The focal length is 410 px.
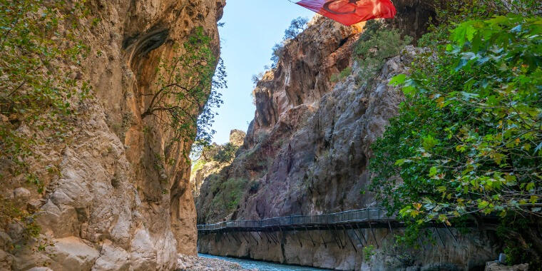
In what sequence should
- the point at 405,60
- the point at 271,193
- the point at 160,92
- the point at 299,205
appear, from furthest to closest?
1. the point at 271,193
2. the point at 299,205
3. the point at 405,60
4. the point at 160,92

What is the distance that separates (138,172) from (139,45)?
17.0ft

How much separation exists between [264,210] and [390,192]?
2966cm

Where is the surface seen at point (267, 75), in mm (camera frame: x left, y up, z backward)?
(616, 11424, -78375)

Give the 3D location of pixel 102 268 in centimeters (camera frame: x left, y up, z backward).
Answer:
(386, -304, -934)

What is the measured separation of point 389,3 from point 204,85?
874 centimetres

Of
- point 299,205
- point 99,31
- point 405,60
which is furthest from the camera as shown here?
point 299,205

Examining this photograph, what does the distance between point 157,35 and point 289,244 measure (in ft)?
88.5

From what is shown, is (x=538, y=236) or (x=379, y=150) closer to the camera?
(x=538, y=236)

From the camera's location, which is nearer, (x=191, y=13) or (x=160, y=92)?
(x=160, y=92)

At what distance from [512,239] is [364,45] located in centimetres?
2620

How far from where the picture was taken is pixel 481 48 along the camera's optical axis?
4473 mm

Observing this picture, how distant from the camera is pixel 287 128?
58.6 meters

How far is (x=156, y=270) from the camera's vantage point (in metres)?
13.8

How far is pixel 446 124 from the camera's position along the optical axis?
47.2 feet

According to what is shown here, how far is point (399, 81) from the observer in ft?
15.7

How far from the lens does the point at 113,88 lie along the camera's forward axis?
12.4 meters

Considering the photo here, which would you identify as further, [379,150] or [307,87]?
[307,87]

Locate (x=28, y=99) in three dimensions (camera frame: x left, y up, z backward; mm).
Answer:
(3991, 594, -6734)

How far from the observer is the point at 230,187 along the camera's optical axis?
60438 millimetres

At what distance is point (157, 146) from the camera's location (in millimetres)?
17859

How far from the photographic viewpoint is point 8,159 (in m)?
7.16

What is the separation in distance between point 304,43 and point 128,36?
45.7m
